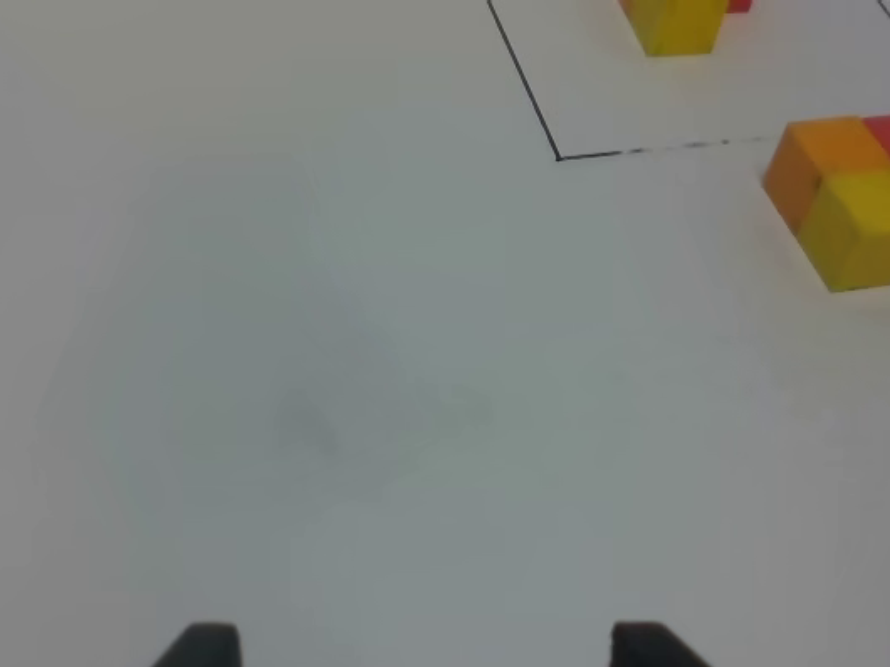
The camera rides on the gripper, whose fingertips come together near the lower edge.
Query: Need to know: does aligning with the yellow block @ (865, 234) require a leftward move of the jaws? Write 1 for yes and 0 for no.
Result: 0
Query: If the hand keeps moving straight where it points, how far until the fingertips are level with the yellow block @ (865, 234), in cm? No need to be exact.
Result: 36 cm
